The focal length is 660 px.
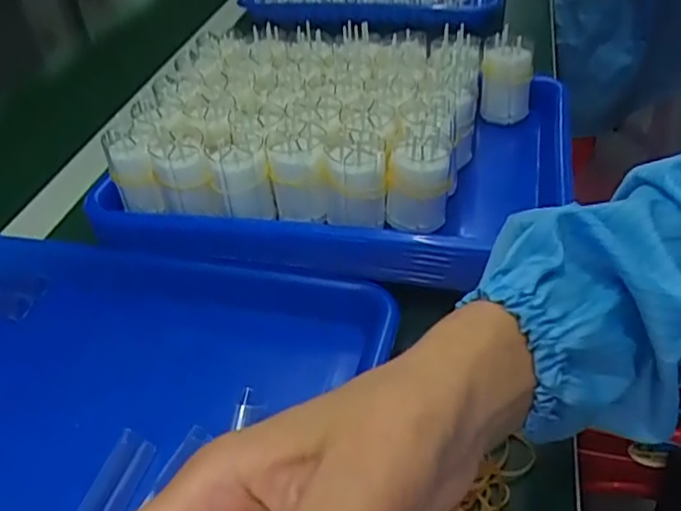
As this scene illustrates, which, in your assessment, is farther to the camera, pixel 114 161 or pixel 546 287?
pixel 114 161

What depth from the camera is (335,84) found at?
1.593 feet

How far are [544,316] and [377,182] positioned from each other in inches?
7.71

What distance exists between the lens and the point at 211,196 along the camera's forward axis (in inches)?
17.14

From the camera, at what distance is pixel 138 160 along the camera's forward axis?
1.480 feet

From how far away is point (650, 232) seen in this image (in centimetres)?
26.3

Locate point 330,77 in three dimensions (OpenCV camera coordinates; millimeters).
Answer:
(-8, -134, 494)

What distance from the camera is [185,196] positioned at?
1.449 feet

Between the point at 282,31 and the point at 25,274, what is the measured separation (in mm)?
286

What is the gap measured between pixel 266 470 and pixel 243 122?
31.5cm

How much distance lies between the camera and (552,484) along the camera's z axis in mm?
328

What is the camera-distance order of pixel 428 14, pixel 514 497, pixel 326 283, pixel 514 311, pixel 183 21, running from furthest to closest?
pixel 183 21, pixel 428 14, pixel 326 283, pixel 514 497, pixel 514 311

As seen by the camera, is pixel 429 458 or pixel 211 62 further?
pixel 211 62

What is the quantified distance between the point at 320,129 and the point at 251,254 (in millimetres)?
94

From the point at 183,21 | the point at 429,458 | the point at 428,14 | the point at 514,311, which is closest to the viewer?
the point at 429,458

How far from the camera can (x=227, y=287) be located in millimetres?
436

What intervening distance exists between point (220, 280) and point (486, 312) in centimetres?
24.2

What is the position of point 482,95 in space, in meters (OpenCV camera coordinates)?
(0.114, -0.129, 0.528)

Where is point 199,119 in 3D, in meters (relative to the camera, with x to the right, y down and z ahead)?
(-0.099, -0.096, 0.465)

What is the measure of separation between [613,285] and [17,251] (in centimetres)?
40.4

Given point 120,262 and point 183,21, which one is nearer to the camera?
point 120,262

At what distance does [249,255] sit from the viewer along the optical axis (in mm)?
430

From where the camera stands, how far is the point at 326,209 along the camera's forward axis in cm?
43.7
